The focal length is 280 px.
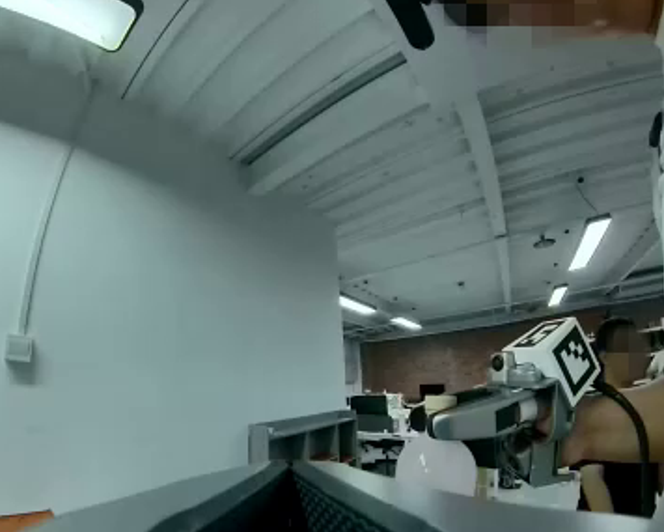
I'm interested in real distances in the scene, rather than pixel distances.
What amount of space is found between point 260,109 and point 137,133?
0.681m

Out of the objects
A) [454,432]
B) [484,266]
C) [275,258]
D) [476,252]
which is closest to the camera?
[454,432]

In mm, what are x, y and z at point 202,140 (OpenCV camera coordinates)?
(-759, -800, 1604)

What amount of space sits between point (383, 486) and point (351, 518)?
0.020 metres

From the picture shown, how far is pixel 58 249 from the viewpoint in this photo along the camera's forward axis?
0.779m

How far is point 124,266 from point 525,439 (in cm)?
132.3

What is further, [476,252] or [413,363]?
[413,363]

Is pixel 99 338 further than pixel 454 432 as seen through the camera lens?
Yes

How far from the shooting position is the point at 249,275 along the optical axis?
160.9cm

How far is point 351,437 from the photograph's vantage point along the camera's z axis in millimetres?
1801

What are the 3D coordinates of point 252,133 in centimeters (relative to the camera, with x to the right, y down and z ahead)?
(-46.1, -83.6, 168.2)

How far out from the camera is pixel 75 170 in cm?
90.8

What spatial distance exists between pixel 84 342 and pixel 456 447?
3.805 feet

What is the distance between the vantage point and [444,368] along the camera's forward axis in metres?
5.459

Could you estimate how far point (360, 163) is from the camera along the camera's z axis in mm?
2034

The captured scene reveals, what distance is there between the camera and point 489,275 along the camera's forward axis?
4.263 meters

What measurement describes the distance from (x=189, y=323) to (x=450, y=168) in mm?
2079

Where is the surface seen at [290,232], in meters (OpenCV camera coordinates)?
(-0.304, -0.253, 2.091)

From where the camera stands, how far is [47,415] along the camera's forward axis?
0.559m

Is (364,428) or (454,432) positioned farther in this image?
(364,428)

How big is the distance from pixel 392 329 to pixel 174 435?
5102 mm

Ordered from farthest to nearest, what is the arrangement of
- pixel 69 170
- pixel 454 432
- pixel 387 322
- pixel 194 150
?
pixel 387 322 > pixel 194 150 > pixel 69 170 > pixel 454 432

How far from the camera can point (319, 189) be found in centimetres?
226.0
